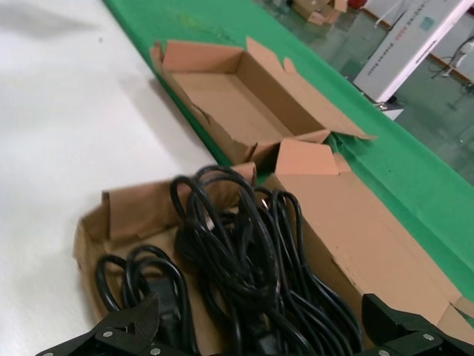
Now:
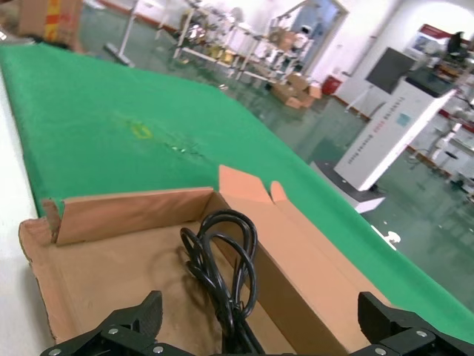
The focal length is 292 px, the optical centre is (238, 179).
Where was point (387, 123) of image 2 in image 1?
[410, 29]
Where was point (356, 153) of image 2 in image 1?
[376, 64]
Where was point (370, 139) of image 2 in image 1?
[391, 48]
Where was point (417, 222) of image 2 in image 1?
[437, 136]
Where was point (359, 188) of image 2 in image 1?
[377, 99]
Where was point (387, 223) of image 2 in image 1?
hidden
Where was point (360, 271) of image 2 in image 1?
[347, 116]
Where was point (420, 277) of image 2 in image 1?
[395, 126]
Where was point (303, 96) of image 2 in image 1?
[327, 11]
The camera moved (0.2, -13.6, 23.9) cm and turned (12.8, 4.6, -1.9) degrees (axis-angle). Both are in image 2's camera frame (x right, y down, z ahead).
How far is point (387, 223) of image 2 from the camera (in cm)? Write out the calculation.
In image 1: hidden, so can't triangulate
Estimated depth ≈ 281.1 cm
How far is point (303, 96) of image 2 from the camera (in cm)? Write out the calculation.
In image 1: (327, 11)
Lens distortion: small
Without the rotation = (327, 11) rotated by (-12.8, -4.6, 1.9) degrees = (299, 94)
Disparity in x = 299 - 303 = -4 px, too small to triangulate
Estimated depth ≈ 492.0 cm
